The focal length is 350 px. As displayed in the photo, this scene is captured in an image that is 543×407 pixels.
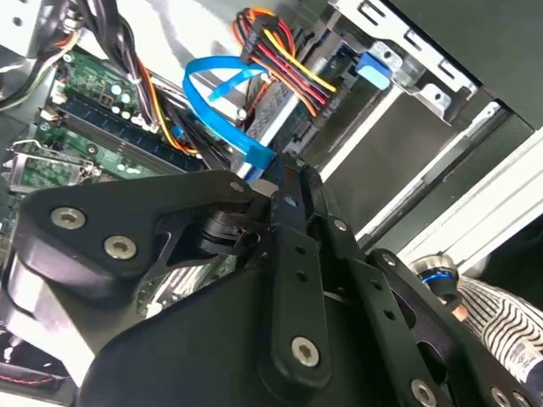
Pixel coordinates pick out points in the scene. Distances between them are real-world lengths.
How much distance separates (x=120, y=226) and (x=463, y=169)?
172 millimetres

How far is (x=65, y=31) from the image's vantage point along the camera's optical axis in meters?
0.255

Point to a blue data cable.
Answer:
(229, 84)

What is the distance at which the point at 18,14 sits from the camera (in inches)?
5.55

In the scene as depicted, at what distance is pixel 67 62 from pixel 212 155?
148 mm

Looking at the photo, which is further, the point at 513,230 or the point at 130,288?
the point at 513,230

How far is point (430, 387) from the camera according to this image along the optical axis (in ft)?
0.227

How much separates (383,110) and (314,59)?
0.146 feet

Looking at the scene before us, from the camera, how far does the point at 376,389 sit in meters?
0.070

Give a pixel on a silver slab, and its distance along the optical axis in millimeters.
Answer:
(273, 108), 211 millimeters

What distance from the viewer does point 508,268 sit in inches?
27.78

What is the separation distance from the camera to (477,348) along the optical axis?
92 millimetres

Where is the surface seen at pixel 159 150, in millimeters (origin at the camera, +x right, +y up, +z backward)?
(-101, 48, -318)

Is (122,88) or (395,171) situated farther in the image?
(122,88)

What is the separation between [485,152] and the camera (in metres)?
0.177

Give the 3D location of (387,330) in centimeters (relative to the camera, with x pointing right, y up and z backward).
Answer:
(2.6, -2.8, -7.8)

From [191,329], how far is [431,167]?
166 mm

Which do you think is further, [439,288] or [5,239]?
[439,288]

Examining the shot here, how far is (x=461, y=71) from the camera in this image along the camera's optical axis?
158mm
